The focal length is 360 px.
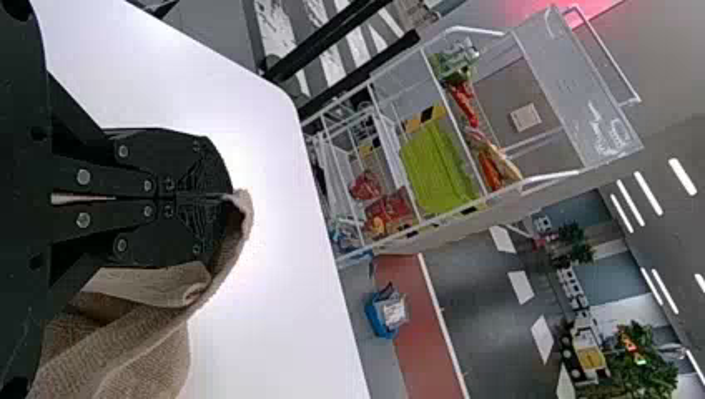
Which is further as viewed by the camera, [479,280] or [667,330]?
[667,330]

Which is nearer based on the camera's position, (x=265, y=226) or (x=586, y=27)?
(x=265, y=226)

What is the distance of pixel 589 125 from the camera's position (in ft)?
4.530

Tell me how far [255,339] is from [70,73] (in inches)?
12.40

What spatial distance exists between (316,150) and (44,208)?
1.981 meters

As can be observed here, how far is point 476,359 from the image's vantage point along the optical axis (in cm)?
325.0

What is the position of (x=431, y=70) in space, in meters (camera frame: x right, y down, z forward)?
(0.324, -0.525, 1.479)

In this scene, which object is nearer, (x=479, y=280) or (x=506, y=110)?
(x=506, y=110)

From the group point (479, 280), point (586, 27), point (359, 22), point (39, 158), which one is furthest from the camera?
point (479, 280)

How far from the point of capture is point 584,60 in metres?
1.415

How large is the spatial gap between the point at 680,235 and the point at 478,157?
23.826 feet

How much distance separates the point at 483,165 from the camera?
135.9 centimetres

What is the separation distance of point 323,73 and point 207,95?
258.8 centimetres

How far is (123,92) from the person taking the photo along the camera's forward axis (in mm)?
371

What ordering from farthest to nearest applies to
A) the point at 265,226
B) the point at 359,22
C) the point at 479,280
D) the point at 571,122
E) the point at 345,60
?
the point at 479,280 → the point at 345,60 → the point at 359,22 → the point at 571,122 → the point at 265,226

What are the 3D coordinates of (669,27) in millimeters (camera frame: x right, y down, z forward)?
(1468, -792, 1658)

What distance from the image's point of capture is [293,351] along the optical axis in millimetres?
417

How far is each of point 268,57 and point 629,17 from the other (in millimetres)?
1971

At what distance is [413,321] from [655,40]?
6.781ft

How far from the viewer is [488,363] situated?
346.1 centimetres

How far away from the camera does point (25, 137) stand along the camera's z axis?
94 millimetres

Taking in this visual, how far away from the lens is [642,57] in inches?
66.58

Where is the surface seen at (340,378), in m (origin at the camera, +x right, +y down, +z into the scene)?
(-0.016, 0.230, 0.457)
